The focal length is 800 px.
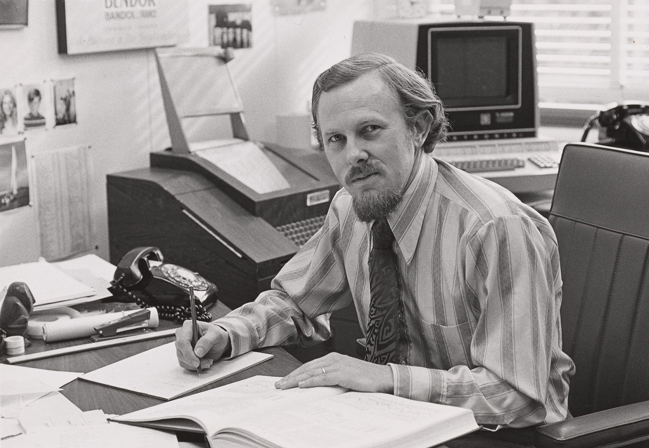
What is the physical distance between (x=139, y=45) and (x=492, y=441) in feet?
5.25

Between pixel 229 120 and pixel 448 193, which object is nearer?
pixel 448 193

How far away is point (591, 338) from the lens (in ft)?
4.60

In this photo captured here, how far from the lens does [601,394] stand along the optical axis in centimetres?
139

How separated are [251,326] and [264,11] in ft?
5.69

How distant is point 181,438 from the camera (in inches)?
40.8

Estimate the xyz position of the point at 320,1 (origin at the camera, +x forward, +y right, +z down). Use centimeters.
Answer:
(300, -2, -84)

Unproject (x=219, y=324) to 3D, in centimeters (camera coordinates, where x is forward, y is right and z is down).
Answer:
(131, -17, 17)

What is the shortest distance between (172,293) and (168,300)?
0.02m

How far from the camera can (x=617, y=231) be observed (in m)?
1.37

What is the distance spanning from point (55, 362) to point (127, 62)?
3.93ft

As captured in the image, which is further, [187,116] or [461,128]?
[461,128]

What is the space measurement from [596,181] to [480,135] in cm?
134

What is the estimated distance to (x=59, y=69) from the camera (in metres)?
2.09

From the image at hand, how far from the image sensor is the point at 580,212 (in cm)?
144

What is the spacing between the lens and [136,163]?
2377mm

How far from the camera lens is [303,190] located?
216cm

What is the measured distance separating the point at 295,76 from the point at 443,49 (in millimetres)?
599

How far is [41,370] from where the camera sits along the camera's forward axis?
50.1 inches

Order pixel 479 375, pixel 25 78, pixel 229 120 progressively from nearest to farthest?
1. pixel 479 375
2. pixel 25 78
3. pixel 229 120

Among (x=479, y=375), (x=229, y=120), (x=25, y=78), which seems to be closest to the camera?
(x=479, y=375)

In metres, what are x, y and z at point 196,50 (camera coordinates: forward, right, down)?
(2.33, -0.37, -0.51)

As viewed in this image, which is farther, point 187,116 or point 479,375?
point 187,116
